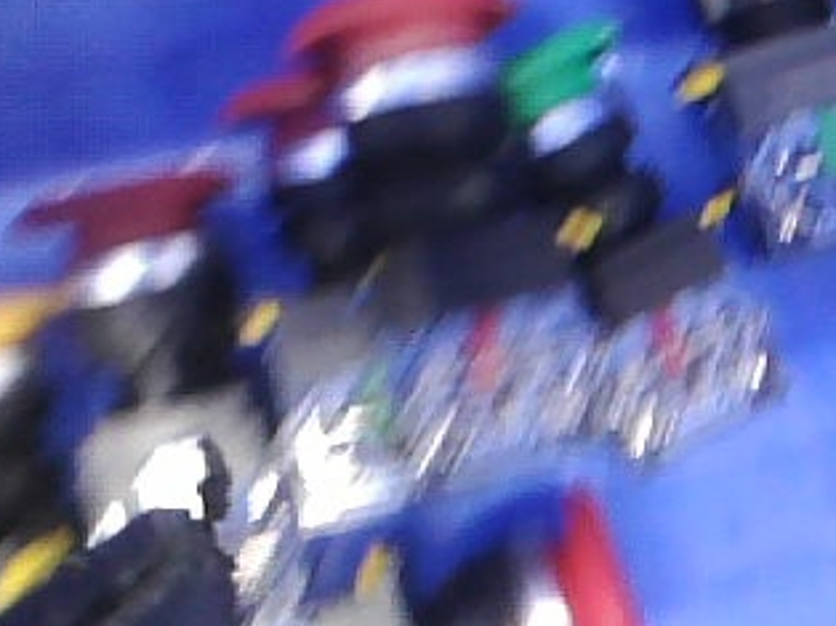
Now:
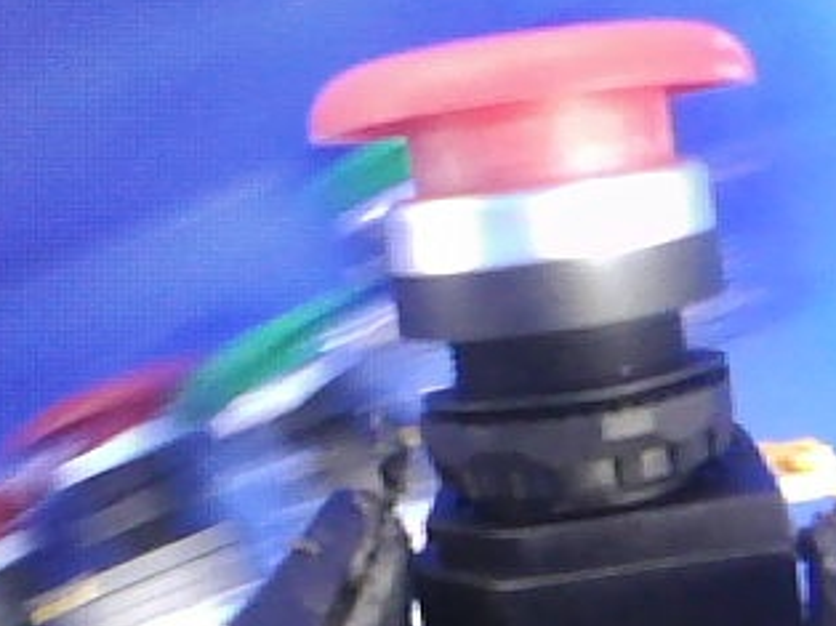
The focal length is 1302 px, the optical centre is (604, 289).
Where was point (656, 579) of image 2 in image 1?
moved
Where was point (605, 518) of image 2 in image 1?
moved
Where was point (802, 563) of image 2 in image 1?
on the gripper
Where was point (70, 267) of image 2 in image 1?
out of view
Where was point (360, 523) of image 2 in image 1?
on the gripper
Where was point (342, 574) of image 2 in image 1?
on the gripper
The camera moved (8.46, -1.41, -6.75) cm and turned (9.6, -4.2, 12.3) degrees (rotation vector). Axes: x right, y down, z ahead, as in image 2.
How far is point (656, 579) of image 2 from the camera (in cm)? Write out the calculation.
In image 1: it moved, so can't triangulate
Estimated depth ≈ 10.1 cm
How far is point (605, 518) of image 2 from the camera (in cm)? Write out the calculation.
In image 1: it moved, so can't triangulate
Estimated depth ≈ 10.2 cm
